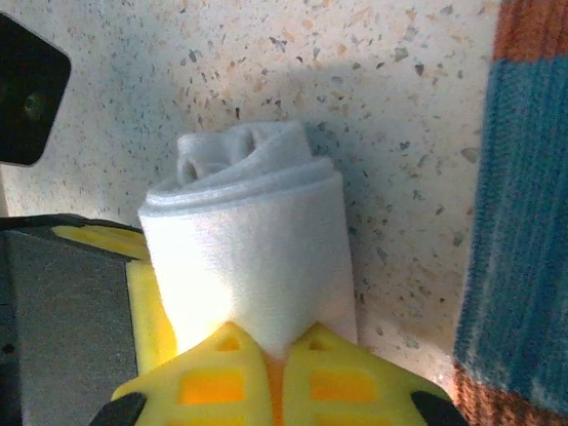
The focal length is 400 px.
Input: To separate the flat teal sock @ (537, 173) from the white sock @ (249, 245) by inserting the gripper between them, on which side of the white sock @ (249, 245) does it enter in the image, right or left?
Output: right
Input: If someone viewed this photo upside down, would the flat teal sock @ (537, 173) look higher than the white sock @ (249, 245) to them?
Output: no
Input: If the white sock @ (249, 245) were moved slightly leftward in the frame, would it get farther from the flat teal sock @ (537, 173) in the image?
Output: yes
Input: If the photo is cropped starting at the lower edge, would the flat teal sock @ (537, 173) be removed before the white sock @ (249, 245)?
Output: no
